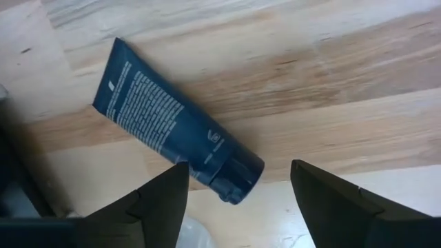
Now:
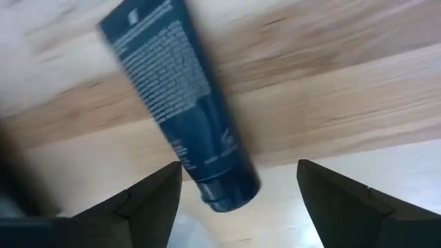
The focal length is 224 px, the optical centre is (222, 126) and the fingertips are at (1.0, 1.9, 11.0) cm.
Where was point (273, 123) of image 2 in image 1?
[275, 145]
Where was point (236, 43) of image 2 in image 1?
[253, 76]
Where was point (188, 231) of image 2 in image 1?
[195, 235]
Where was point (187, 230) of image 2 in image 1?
[193, 234]
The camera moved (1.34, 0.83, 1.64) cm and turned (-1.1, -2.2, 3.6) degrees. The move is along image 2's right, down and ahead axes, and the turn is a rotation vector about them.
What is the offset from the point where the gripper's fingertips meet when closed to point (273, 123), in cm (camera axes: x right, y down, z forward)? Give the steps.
Match in image 1: (275, 145)
Lens distortion: small
With the camera's turn undone = (275, 145) rotated by (1.1, 2.2, -3.6) degrees = (285, 137)
Parallax in y = 137 - 123 = 14 px
Pixels from centre = 137 - 126 = 11 px
Depth = (focal length * move down - pixels from centre * move ahead) / parallax = (224 * 0.83 - 11 * 1.64) / 14 = (185.92 - 18.04) / 14 = 167.88 / 14 = 12.0 cm
Right of the camera = (x - centre x) * depth / focal length = (273 - 222) * 12.0 / 224 = 2.7 cm
Down from the camera = (y - centre y) * depth / focal length = (123 - 126) * 12.0 / 224 = -0.2 cm
Offset = (right, down, depth) - fingertips = (2.7, -0.2, 12.0) - (1.0, 1.9, 11.0) = (1.7, -2.1, 1.0) cm
Would closing now pinch that exact spot? no
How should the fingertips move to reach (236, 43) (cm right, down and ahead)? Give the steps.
Match in image 1: (253, 76)
Lens distortion: small
With the camera's turn undone = (253, 76) rotated by (1.1, 2.2, -3.6) degrees = (259, 69)
Parallax in y = 69 - 43 = 26 px
Pixels from centre = 69 - 126 = -57 px
Depth = (focal length * move down - pixels from centre * move ahead) / parallax = (224 * 0.83 - (-57) * 1.64) / 26 = (185.92 - (-93.48)) / 26 = 279.4 / 26 = 10.7 cm
Right of the camera = (x - centre x) * depth / focal length = (236 - 222) * 10.7 / 224 = 0.7 cm
Down from the camera = (y - centre y) * depth / focal length = (43 - 126) * 10.7 / 224 = -4.0 cm
Offset = (right, down, depth) - fingertips = (0.7, -4.0, 10.7) - (1.0, 1.9, 11.0) = (-0.3, -5.9, -0.3) cm
Would closing now pinch that exact spot? no
